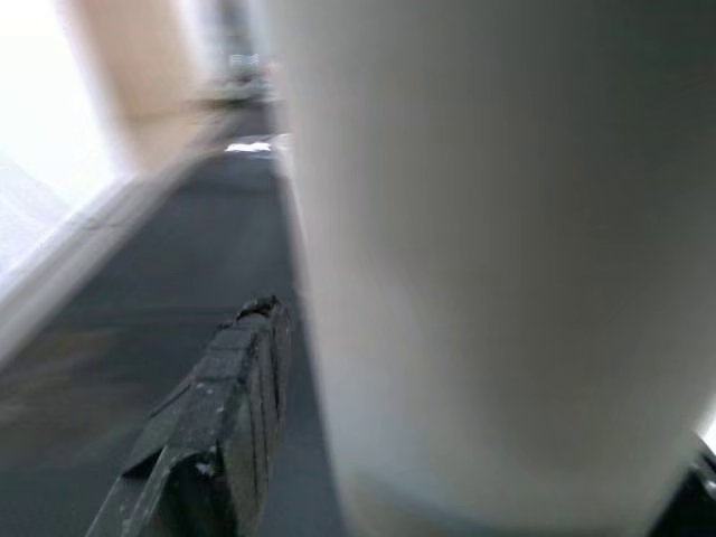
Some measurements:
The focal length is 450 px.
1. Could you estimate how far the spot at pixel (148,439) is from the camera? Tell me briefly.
The spot at pixel (148,439) is at a depth of 0.064 m.
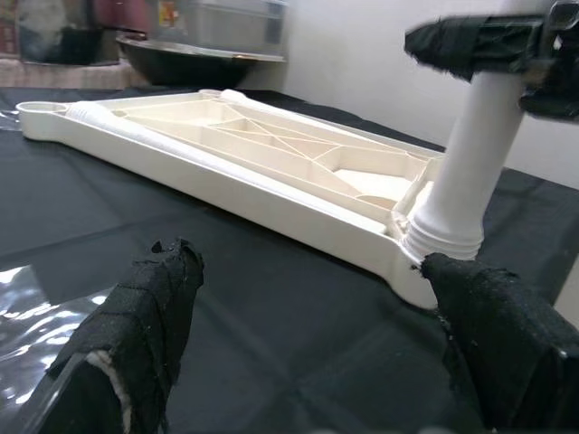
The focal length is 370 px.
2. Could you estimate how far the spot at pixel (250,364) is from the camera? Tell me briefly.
The spot at pixel (250,364) is at a depth of 0.201 m.
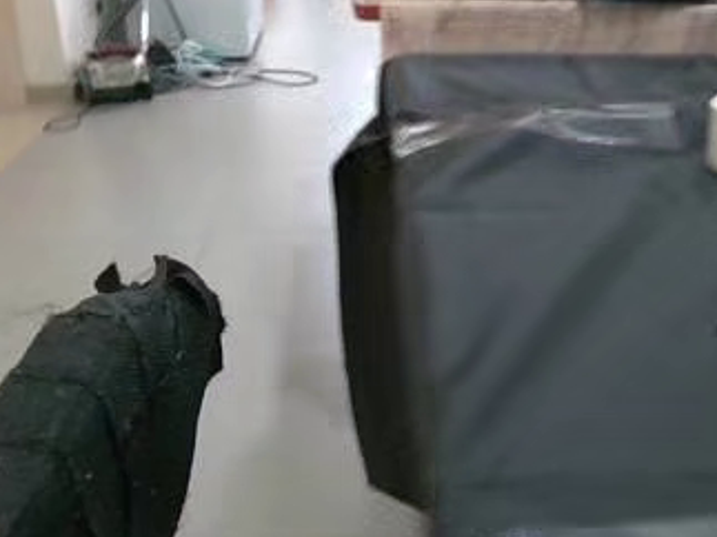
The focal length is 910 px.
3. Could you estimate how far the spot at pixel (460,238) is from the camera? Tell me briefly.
The spot at pixel (460,238) is at a depth of 0.376 m.
